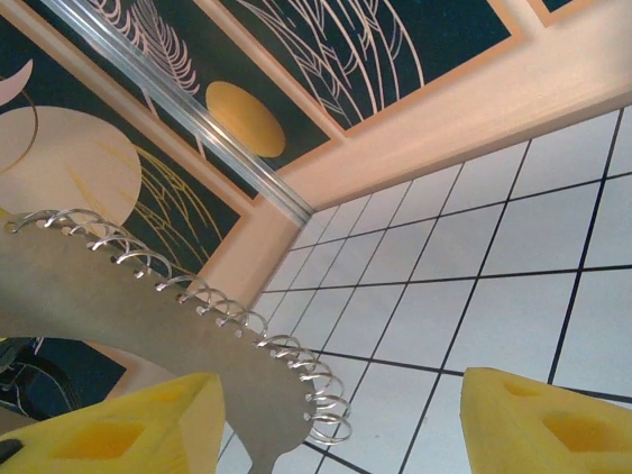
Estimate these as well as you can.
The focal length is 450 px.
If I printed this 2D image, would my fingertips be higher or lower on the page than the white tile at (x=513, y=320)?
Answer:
lower
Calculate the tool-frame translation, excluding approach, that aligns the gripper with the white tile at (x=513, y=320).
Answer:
5.8 in right; 6.2 in down
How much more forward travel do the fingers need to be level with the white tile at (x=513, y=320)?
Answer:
8.9 in
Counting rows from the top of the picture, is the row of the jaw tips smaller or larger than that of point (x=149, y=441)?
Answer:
smaller
